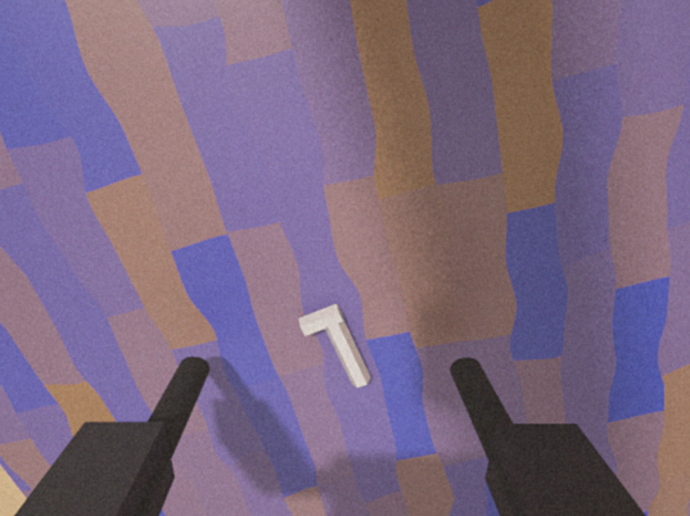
Pointing the fingers straight at the hex key seen at (338, 340) calls for a shift of 0.003 m to the right and 0.007 m up.
Relative to my fingers, the surface at (576, 194) is on my right.
The arm's lateral step to align the jaws with the surface at (120, 288) is 0.074 m to the left.
